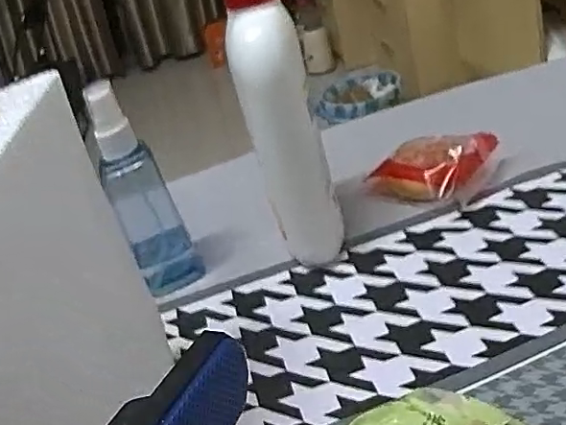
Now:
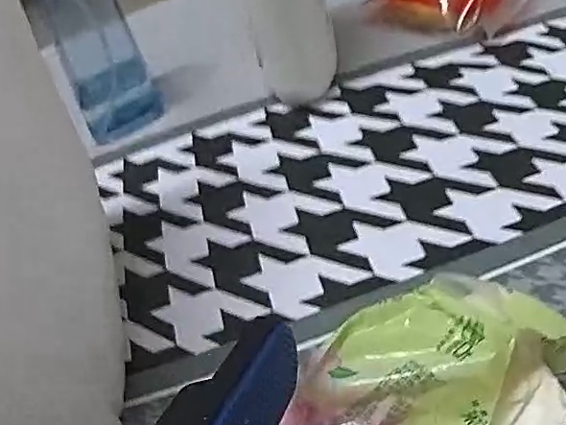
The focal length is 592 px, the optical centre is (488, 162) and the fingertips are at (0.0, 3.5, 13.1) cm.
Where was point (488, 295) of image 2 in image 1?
[452, 400]
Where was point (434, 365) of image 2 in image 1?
out of view
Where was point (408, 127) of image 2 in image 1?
[401, 282]
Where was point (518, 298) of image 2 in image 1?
[475, 403]
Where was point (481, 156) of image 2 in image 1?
[457, 303]
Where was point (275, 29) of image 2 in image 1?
[294, 211]
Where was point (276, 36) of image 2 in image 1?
[295, 216]
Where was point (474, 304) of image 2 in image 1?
[441, 406]
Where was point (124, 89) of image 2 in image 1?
[173, 253]
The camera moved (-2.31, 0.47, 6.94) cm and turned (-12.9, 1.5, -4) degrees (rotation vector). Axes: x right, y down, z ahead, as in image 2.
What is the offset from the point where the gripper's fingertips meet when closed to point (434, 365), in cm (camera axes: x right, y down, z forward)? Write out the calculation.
In image 1: out of view, so can't triangulate
Estimated depth ≈ 12.9 cm
Right of the camera ≈ -1.2 cm
Down from the camera ≈ 4.6 cm
From the fingertips = (right, down, depth) - fingertips = (-1.2, 4.6, 12.9) - (0.0, 3.5, 13.1) = (-1.2, 1.1, -0.2) cm
Between the fingers? maybe
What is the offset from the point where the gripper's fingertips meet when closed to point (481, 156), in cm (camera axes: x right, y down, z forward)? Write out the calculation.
In image 1: (457, 303)
Lens distortion: small
With the camera's turn undone = (457, 303) rotated by (12.9, -1.5, 4) degrees = (437, 164)
Shift in x = 437 - 481 = -44 px
Pixels from centre = 437 - 488 = -51 px
Depth = (focal length * move right - pixels from centre * move ahead) / shift = (592 * (-2.31) - (-51) * 6.94) / (-44) = (-1367.52 - (-353.94)) / (-44) = -1013.58 / (-44) = 23.0 cm
Right of the camera = (x - centre x) * depth / focal length = (481 - 488) * 23.0 / 592 = -0.3 cm
Down from the camera = (y - centre y) * depth / focal length = (156 - 162) * 23.0 / 592 = -0.2 cm
From the fingertips = (right, down, depth) - fingertips = (-0.3, -0.2, 23.0) - (0.0, 3.5, 13.1) = (-0.3, -3.7, 9.9) cm
Between the fingers? no
